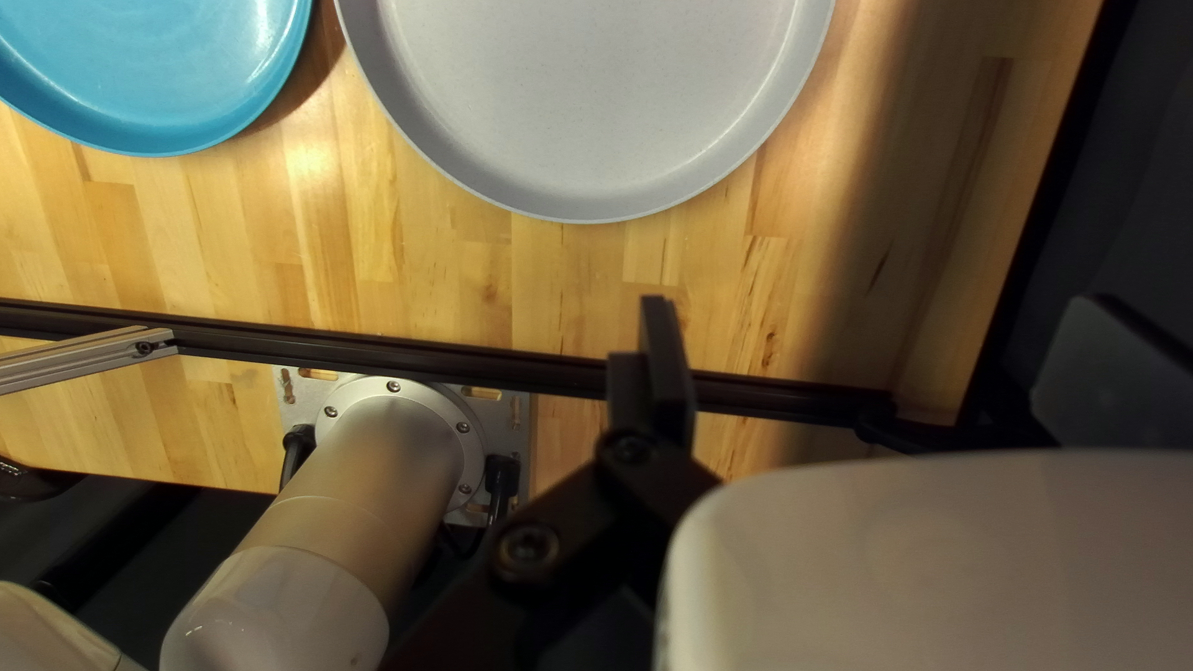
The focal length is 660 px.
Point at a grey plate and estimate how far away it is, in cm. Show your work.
Position in the image: (592, 113)
Endpoints: (386, 111), (787, 111)
Size in pixels = 787 - 386 = 401 px
Actual size ≈ 21.5 cm
Distance = focal length × actual size / size in pixels = 660 × 21.5 / 401 = 35.4 cm
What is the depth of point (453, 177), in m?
0.37
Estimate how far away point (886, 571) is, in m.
0.07
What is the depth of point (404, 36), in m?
0.36
